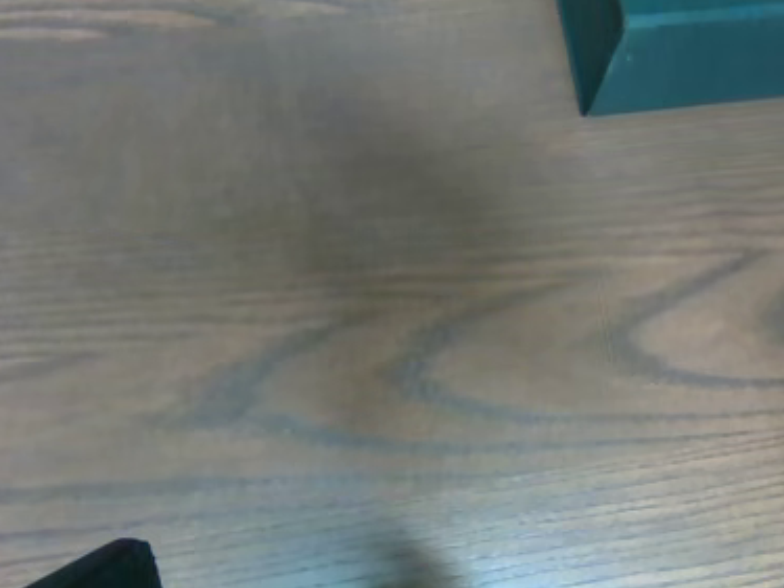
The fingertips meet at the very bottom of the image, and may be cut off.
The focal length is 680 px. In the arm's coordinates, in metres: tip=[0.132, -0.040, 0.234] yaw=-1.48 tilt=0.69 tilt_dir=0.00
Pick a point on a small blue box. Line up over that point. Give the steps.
Small blue box: at (693, 32)
Spot straight below the gripper: (425, 520)
Offset right in the image ~ 0.120 m
Offset up in the image ~ 0.228 m
Image right, in the arm's axes = (cos(yaw), sin(yaw)) = (cos(-1.48), sin(-1.48)) = (0.091, -0.996)
Image up, in the arm's axes = (-sin(yaw), cos(yaw)) = (0.996, 0.091)
Move = offset right * image right + offset up * image up = 0.120 * (0.091, -0.996) + 0.228 * (0.996, 0.091) = (0.238, -0.099) m
Target = tip + move = (0.132, -0.040) + (0.238, -0.099) = (0.370, -0.139) m
Length of the move = sqrt(0.238**2 + (-0.099)**2) = 0.258 m
Already lined up (within 0.02 m)? 0.258 >= 0.02, so no
